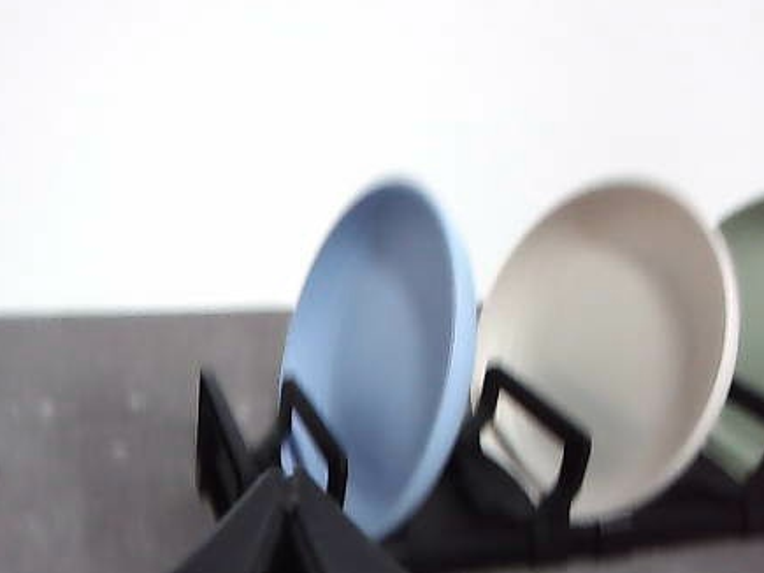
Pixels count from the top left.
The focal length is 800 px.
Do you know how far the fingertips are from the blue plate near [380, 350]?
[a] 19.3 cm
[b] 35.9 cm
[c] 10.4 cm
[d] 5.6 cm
[b] 35.9 cm
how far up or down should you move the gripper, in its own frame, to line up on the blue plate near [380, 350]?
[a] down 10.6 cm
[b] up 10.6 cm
[a] down 10.6 cm
